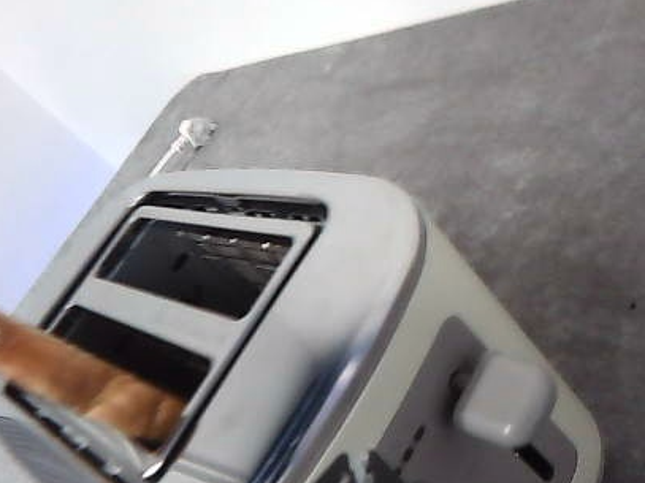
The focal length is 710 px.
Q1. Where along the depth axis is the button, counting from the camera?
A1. around 22.0 cm

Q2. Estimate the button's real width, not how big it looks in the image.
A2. around 2.6 cm

